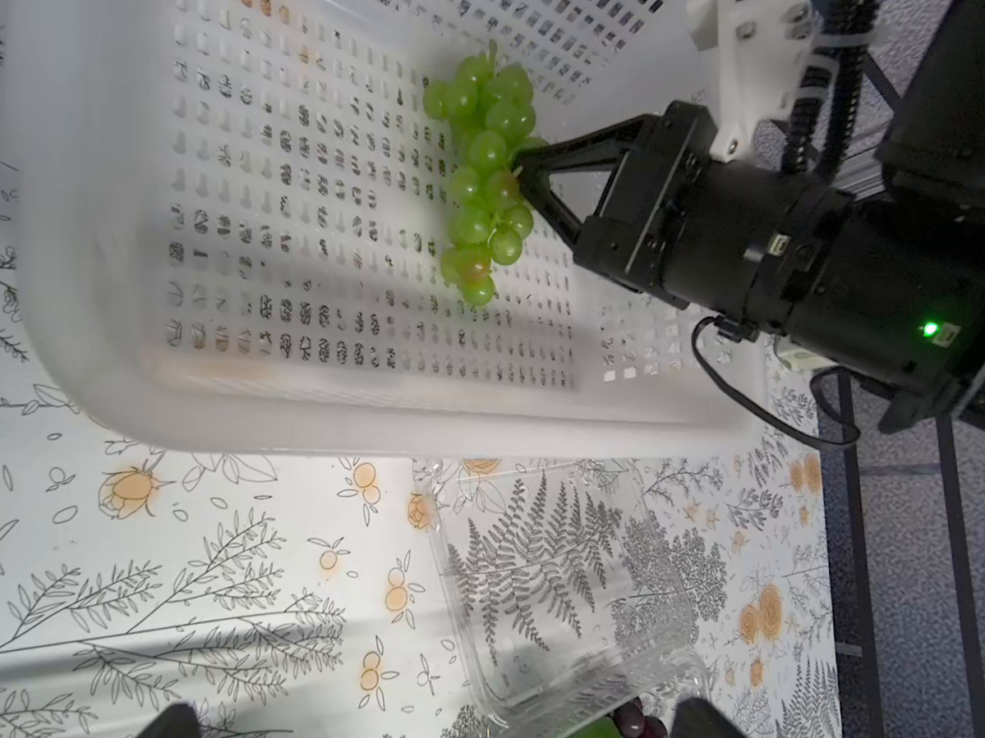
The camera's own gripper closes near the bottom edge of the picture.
Operator: The white perforated basket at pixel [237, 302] right of the gripper?
Robot: no
Operator: How deep is the white perforated basket relative to the fingertips, in the gripper's pointing direction?
Robot: 17.9 centimeters
